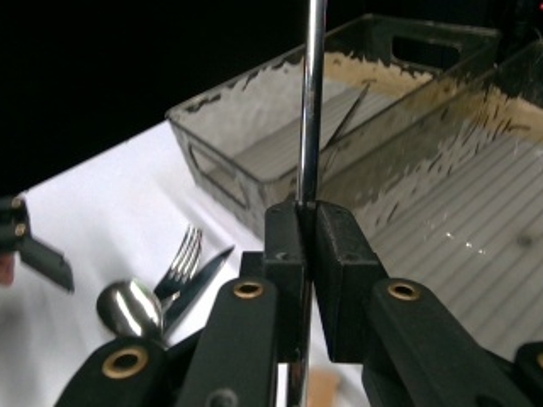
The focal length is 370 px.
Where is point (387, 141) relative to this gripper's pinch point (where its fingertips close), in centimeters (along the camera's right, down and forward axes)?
(6.5, -4.5, 11.7)

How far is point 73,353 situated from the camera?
0.251 m

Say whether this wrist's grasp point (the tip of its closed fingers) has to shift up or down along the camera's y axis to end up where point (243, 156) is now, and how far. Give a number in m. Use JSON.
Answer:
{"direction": "up", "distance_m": 0.055}

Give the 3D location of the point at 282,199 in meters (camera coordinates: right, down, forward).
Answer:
(0.007, -0.003, 0.231)

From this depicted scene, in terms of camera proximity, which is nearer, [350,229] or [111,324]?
[350,229]

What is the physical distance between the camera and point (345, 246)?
3.10 inches

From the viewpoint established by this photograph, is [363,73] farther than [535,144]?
Yes

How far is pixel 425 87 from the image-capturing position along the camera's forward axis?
272 millimetres

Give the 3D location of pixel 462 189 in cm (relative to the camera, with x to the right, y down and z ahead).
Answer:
(14.9, -1.1, 28.8)

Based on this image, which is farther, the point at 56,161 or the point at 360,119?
the point at 56,161

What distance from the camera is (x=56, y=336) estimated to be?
0.865ft

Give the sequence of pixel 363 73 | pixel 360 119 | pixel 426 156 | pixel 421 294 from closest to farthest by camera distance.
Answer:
1. pixel 421 294
2. pixel 426 156
3. pixel 360 119
4. pixel 363 73

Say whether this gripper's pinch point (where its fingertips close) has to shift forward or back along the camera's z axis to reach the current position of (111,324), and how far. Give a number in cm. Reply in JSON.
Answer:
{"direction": "forward", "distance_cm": 12.5}

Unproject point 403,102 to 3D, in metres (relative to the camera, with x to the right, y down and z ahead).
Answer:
(0.094, -0.072, 0.263)

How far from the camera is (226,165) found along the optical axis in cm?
25.1

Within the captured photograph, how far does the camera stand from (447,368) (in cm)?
5.0

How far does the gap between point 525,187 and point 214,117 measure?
265 mm

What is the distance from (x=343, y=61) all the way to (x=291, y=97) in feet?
0.277

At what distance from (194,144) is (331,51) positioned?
21.4cm

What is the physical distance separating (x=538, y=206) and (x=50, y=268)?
0.329m

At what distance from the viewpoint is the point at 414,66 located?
1.300ft

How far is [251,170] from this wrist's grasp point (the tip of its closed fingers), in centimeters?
25.4

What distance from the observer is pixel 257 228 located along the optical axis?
283 mm

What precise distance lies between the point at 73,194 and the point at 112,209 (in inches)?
2.69

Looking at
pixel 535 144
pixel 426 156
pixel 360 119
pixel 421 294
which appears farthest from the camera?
pixel 360 119

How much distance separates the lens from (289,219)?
0.093m

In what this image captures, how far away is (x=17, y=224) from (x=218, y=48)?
2.337 ft
